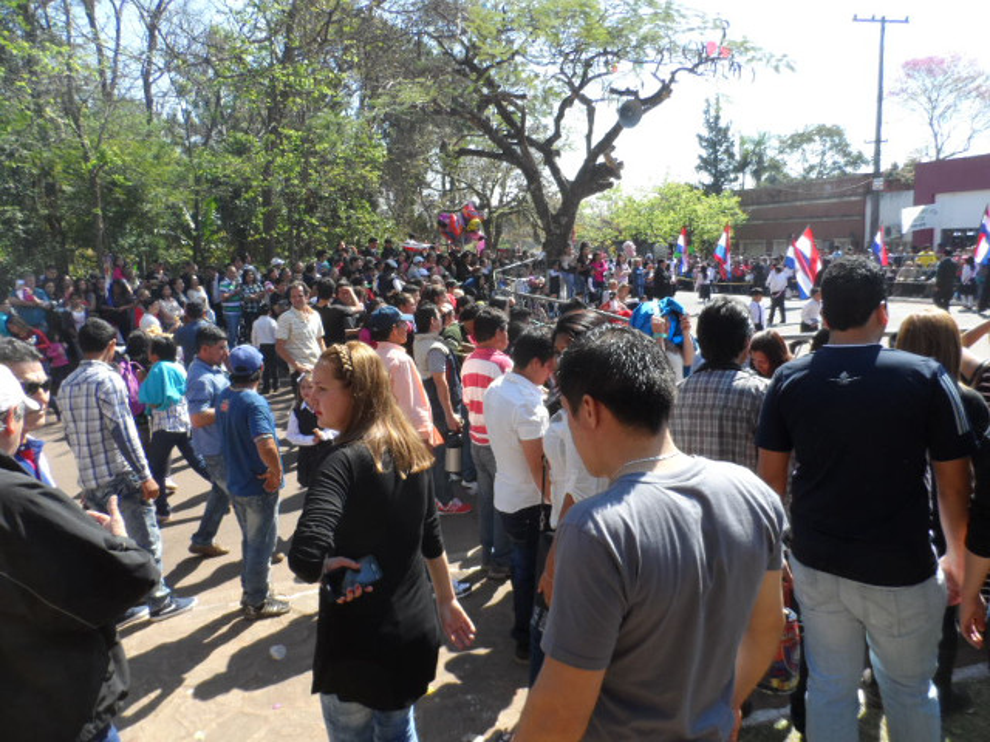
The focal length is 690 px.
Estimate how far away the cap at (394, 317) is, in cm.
450.0
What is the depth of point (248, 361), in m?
3.978
